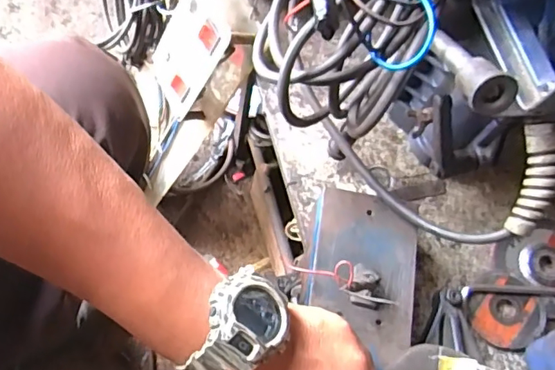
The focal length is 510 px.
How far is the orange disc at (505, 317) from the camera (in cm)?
44.4
